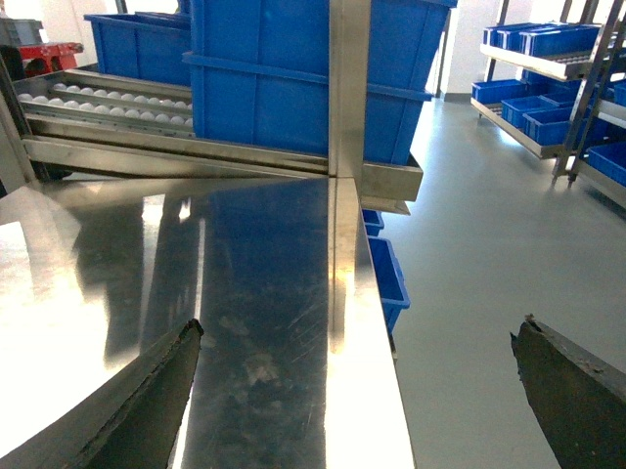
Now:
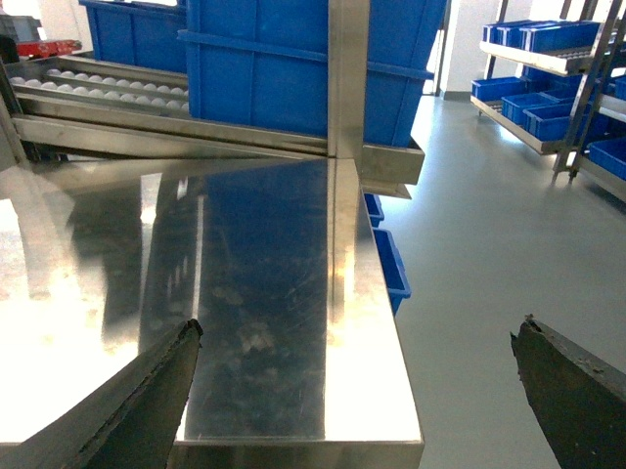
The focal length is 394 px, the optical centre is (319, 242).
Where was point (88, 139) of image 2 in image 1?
[95, 158]
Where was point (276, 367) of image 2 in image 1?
[280, 400]
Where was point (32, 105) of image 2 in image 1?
[41, 125]
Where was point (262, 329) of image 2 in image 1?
[267, 361]
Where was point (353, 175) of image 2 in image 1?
[353, 196]
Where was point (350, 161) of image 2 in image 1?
[350, 181]
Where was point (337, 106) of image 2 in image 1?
[338, 128]
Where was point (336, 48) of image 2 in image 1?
[337, 73]
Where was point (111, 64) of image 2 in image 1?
[115, 78]
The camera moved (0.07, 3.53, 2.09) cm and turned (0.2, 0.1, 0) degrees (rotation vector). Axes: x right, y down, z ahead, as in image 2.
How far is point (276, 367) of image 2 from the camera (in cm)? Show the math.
In image 1: (280, 400)
Lens distortion: small
With the camera's turn undone = (280, 400) rotated by (-0.2, -0.1, 0) degrees = (279, 402)
Disparity in y = 402 − 367 = 35 px
Pixels from centre = 402 − 242 = 160 px
Depth = (focal length × move down − pixels from centre × move ahead) ÷ disparity = (394 × 3.53 − 160 × 2.09) ÷ 35 = (1390.82 − 334.4) ÷ 35 = 1056.42 ÷ 35 = 30.2 cm
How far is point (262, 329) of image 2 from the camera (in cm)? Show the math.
In image 1: (267, 361)
Lens distortion: small
With the camera's turn undone = (267, 361) rotated by (-0.2, -0.1, 0) degrees = (266, 363)
Disparity in y = 363 − 329 = 34 px
Pixels from centre = 363 − 242 = 121 px
Depth = (focal length × move down − pixels from centre × move ahead) ÷ disparity = (394 × 3.53 − 121 × 2.09) ÷ 34 = (1390.82 − 252.89) ÷ 34 = 1137.93 ÷ 34 = 33.5 cm
